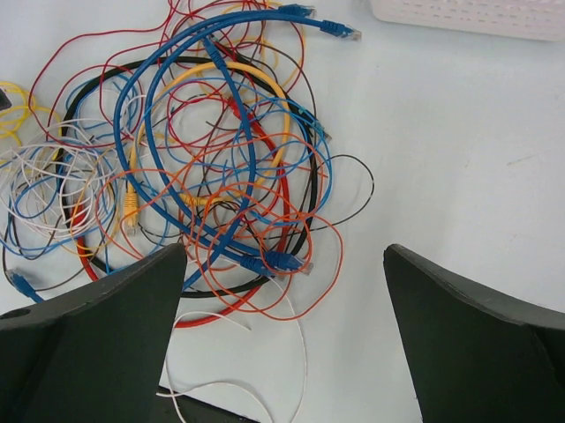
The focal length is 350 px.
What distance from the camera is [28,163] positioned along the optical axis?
0.372m

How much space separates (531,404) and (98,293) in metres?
0.100

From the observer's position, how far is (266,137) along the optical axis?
0.345 metres

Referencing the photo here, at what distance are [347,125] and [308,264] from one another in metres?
0.149

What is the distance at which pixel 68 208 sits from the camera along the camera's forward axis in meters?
0.357

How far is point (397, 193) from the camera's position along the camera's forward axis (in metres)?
0.334

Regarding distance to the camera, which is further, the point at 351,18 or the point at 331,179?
the point at 351,18

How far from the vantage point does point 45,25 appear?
400 millimetres

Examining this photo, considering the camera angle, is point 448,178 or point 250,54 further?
point 250,54

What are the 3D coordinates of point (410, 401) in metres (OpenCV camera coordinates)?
(0.110, 0.167, 0.303)

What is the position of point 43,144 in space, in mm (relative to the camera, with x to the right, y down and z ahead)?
(-264, -76, 370)

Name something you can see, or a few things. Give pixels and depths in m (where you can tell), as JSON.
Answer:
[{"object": "blue plug", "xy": [284, 262], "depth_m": 0.302}, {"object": "cables", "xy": [203, 159]}, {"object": "loose white wire", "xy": [305, 365]}]

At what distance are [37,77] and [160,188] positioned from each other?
0.206 m

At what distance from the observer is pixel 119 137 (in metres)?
0.341

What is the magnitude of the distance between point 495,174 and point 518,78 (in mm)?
104

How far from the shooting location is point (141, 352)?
106 millimetres

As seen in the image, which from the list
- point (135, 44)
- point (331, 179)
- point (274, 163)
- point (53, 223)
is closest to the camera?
point (331, 179)

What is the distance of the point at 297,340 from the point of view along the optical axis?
32.0 centimetres
